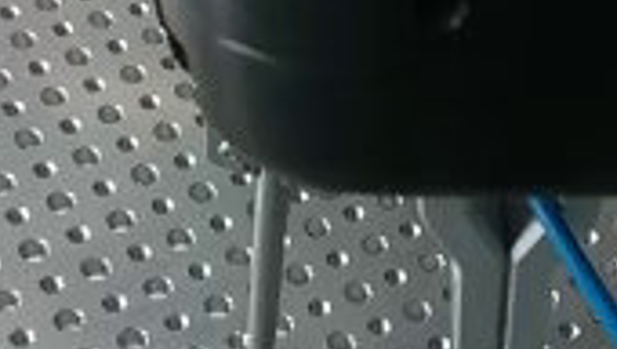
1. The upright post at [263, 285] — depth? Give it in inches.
11.3 in
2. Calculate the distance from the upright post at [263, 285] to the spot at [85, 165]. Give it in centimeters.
11.8 cm
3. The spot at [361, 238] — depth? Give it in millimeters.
368 mm
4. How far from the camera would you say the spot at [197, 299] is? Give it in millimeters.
349 mm
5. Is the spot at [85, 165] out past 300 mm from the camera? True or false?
True
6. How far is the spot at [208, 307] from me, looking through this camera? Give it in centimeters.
35.1 cm
